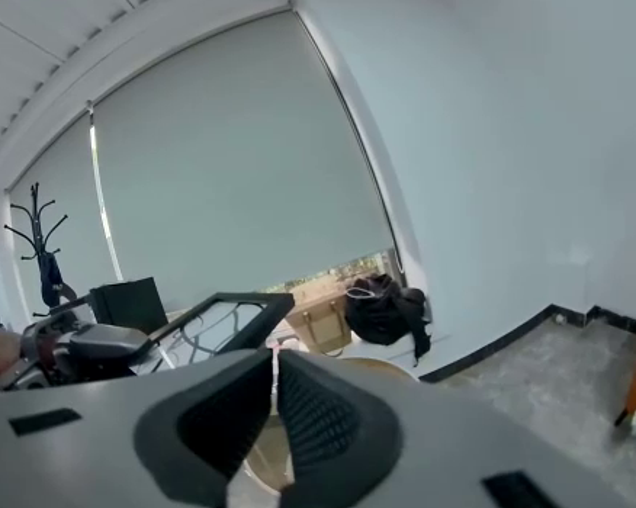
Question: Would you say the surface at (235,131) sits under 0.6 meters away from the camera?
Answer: No

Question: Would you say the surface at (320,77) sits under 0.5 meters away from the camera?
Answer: No

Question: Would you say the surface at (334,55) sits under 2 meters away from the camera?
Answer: Yes

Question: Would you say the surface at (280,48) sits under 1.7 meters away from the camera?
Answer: Yes

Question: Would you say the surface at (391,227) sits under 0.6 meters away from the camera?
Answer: No

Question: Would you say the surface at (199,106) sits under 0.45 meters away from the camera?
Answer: No

